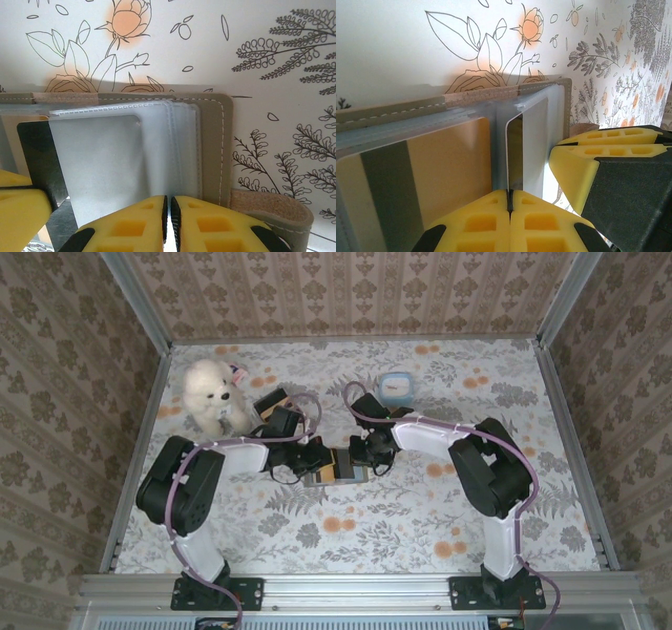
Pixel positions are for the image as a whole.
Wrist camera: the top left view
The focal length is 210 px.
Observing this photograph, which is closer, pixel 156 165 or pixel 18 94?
pixel 156 165

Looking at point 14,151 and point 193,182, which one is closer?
point 193,182

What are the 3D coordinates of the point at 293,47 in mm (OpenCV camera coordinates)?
(40, -25, 66)

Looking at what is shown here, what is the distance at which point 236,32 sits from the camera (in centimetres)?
7.0

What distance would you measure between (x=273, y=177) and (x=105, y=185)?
7.4 cm

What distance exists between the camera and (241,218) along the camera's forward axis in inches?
2.64

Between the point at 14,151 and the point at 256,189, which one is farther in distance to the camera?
the point at 14,151

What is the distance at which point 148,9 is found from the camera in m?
0.08

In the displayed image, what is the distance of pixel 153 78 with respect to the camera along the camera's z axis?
8.5 cm

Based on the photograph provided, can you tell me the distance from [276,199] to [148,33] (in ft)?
0.27

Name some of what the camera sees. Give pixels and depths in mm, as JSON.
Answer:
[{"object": "grey sleeves", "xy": [105, 163], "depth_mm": 93}, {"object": "dark card", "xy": [36, 152], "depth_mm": 102}]

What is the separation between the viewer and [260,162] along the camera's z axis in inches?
3.14

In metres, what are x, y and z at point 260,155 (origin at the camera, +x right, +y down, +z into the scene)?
(0.035, 0.011, 0.079)

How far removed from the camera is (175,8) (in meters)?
0.07

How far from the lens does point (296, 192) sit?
3.07 inches

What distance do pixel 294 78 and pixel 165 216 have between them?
6.8 centimetres

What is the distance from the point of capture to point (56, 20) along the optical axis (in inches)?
3.70
